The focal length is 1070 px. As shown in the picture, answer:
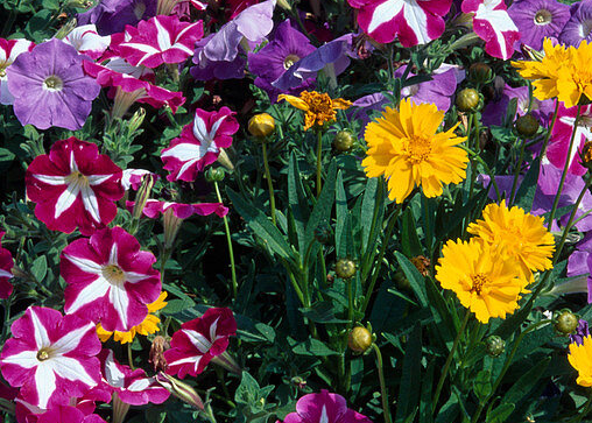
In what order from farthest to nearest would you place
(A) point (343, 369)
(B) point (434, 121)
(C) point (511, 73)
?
(C) point (511, 73)
(A) point (343, 369)
(B) point (434, 121)

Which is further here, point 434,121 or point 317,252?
point 317,252

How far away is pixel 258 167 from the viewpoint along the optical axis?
293cm

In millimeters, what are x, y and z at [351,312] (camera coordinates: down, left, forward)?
(226, -122, 2406)

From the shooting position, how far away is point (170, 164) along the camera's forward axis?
8.78 feet

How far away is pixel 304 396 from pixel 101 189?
0.64 m

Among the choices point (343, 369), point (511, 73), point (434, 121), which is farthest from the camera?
point (511, 73)

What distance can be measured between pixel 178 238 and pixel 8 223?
447 mm

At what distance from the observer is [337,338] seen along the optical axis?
2.50 m

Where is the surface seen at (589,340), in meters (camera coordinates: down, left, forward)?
(0.26, -0.57, 2.16)

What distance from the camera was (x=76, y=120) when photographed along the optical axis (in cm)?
264

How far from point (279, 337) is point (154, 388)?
41 cm

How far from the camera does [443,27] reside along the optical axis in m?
2.78

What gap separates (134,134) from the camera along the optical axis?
8.68ft

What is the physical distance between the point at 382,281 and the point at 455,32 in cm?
70

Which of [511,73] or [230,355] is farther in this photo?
[511,73]

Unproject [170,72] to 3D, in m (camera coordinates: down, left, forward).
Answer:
(-0.37, 0.33, 2.84)

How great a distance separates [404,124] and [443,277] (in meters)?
0.32

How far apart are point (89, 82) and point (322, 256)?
74cm

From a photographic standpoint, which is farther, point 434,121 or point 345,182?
point 345,182

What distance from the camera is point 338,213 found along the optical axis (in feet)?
8.41

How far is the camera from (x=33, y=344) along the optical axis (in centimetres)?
227

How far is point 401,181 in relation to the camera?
6.83 feet
